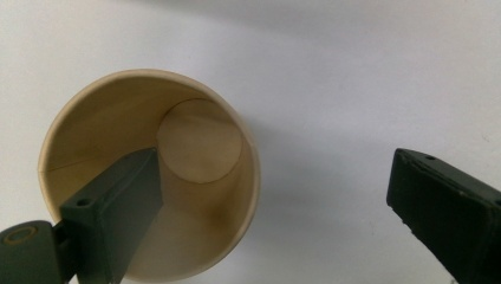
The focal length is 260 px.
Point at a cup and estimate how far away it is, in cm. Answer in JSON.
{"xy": [201, 139], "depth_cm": 16.1}
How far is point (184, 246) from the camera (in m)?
0.103
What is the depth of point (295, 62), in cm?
15.5
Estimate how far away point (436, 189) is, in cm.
7.3
